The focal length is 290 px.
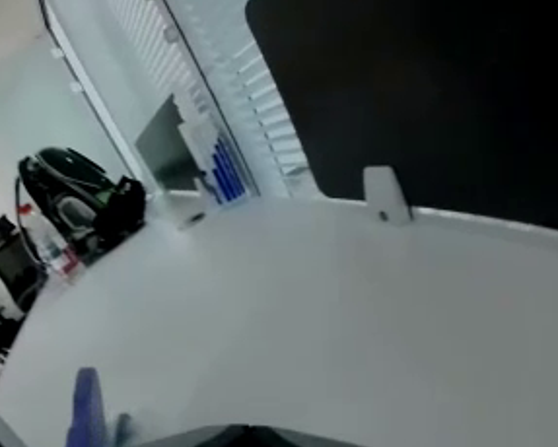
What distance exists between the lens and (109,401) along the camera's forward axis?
20.5 cm

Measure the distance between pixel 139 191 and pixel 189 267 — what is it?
1.734 ft

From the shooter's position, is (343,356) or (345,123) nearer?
(343,356)

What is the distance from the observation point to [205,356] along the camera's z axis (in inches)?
8.65

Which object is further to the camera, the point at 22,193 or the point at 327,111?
the point at 22,193

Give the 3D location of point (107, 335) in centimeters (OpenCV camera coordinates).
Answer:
(-21.6, 13.6, 31.5)

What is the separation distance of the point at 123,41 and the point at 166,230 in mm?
517

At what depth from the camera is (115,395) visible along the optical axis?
21.0 cm

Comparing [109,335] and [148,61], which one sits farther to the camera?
[148,61]

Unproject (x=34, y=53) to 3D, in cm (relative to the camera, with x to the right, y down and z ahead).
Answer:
(-176.2, -136.3, 167.2)

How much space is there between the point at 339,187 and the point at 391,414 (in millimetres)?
240

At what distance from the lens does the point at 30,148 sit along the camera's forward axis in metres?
1.779

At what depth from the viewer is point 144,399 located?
0.645 feet

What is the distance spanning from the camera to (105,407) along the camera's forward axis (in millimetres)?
200

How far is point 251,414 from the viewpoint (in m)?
0.156

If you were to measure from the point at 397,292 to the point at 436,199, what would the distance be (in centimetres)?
8.6

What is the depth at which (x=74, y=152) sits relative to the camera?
0.872m
